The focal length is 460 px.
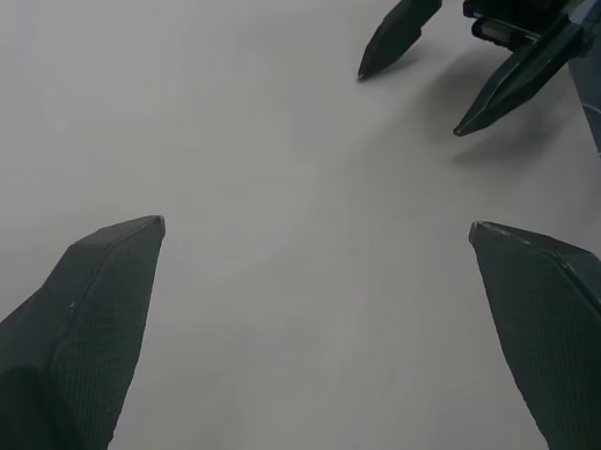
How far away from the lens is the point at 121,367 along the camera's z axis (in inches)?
2.99

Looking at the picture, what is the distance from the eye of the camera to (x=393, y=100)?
0.866 ft

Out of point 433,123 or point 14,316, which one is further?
point 433,123

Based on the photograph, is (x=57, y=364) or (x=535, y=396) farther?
(x=535, y=396)

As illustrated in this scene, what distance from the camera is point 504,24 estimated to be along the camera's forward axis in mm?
239

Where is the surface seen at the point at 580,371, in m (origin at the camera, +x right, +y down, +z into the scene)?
(0.041, 0.022, 0.069)

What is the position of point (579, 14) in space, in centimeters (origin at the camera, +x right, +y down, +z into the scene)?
(13.8, -10.4, 22.2)

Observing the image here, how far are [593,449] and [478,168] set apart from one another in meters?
0.19

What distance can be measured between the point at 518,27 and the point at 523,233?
0.19 meters

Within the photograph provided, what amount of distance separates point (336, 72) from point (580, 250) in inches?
8.77

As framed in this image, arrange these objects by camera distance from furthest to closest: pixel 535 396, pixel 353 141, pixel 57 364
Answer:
1. pixel 353 141
2. pixel 535 396
3. pixel 57 364

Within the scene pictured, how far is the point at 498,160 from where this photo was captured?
243mm

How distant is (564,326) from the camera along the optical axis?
0.235ft

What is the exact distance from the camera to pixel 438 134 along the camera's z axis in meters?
0.25

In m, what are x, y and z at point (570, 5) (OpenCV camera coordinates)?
(0.132, -0.108, 0.220)

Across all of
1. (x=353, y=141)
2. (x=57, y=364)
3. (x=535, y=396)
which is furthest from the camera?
(x=353, y=141)

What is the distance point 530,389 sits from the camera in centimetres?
8.1

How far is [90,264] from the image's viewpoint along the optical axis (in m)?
0.07

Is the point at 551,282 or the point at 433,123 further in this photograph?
the point at 433,123

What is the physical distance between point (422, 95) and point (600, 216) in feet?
0.37

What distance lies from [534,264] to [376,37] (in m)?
0.23

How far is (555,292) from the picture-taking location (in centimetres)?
7.4
